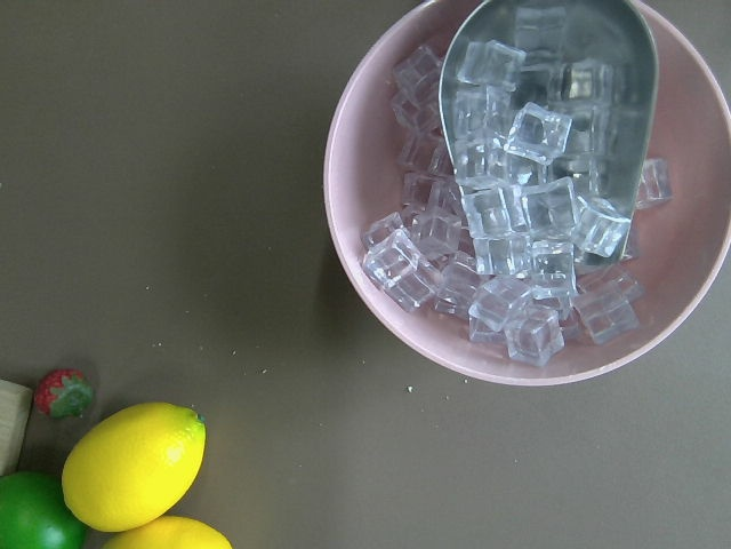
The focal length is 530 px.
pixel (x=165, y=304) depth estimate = 0.362 m.
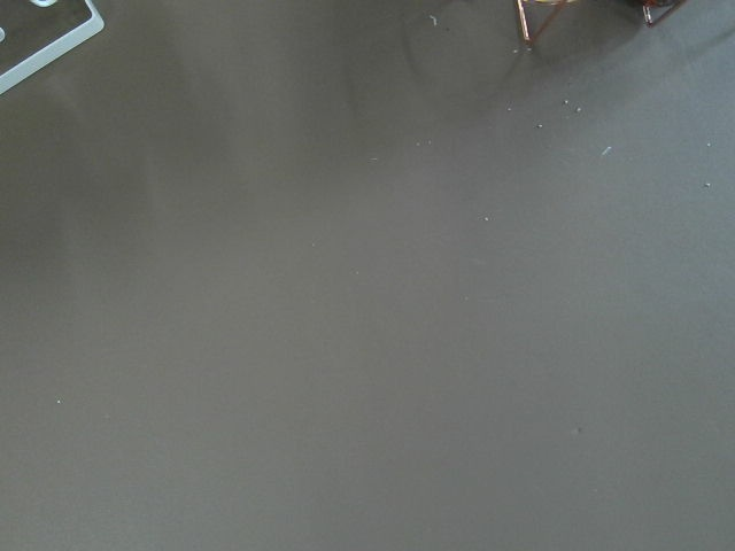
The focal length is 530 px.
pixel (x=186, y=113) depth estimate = 0.365 m.
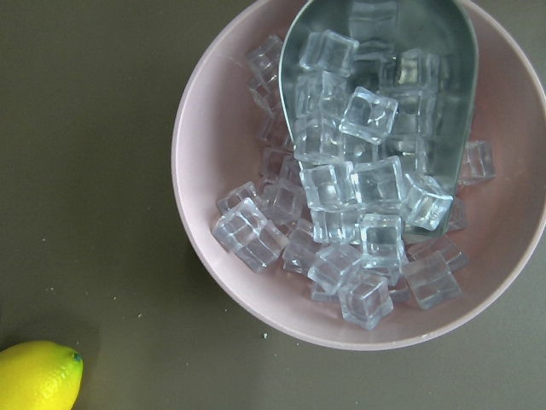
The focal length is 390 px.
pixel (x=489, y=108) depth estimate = 0.237 m.
